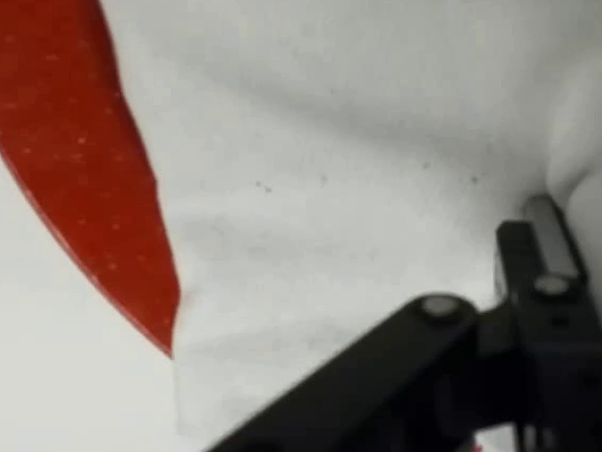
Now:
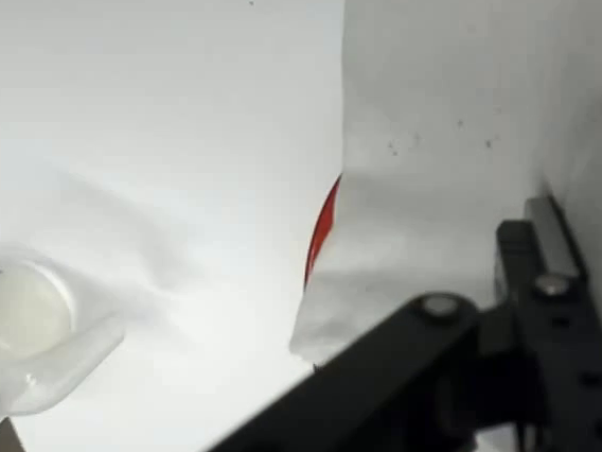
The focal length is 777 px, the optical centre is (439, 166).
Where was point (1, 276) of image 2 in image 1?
out of view
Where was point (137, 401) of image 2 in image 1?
out of view
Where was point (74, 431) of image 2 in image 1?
out of view
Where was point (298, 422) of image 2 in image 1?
on the gripper
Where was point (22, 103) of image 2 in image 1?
out of view
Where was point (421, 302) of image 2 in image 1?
on the gripper
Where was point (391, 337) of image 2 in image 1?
on the gripper
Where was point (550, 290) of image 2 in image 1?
on the gripper
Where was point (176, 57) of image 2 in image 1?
out of view
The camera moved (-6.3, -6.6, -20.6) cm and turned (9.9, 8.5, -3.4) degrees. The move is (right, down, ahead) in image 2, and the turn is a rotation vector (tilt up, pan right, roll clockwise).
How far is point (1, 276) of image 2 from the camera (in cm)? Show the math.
In image 1: out of view, so can't triangulate
Estimated depth ~ 42.2 cm
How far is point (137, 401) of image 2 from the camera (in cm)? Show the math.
In image 1: out of view, so can't triangulate
Estimated depth ~ 46.0 cm
